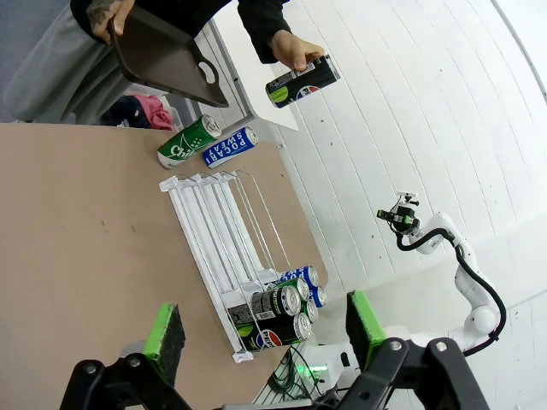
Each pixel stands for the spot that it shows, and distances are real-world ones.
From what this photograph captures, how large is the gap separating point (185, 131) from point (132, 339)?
36.7 centimetres

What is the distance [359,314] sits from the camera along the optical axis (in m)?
0.12

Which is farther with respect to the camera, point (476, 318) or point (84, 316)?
point (476, 318)

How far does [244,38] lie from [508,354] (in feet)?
9.66

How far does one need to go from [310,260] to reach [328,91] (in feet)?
4.53

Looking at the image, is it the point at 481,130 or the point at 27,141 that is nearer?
the point at 27,141

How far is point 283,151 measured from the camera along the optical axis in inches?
86.28

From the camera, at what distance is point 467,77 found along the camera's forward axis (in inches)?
66.81

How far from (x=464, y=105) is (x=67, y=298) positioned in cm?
226.0

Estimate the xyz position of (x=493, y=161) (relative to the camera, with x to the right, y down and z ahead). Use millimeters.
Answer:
(1506, -324, 1704)

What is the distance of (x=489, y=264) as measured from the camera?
70.64 inches

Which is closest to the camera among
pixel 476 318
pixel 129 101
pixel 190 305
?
pixel 190 305

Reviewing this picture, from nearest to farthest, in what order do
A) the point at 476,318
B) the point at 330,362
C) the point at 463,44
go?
the point at 476,318 < the point at 330,362 < the point at 463,44

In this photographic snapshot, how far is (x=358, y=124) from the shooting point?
198.7 cm

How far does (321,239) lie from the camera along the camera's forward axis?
2179 millimetres

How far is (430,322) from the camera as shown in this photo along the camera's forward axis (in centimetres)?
193.0

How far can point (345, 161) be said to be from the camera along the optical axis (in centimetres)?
204.8

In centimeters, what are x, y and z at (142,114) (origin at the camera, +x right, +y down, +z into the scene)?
(-73.1, -53.6, 159.4)

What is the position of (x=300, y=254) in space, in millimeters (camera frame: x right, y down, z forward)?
(97, 153, 1034)

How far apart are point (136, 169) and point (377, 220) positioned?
1.79 metres

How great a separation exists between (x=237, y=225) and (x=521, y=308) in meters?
2.32

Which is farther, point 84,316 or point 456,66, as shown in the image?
point 456,66

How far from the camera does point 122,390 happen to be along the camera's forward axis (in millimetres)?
85
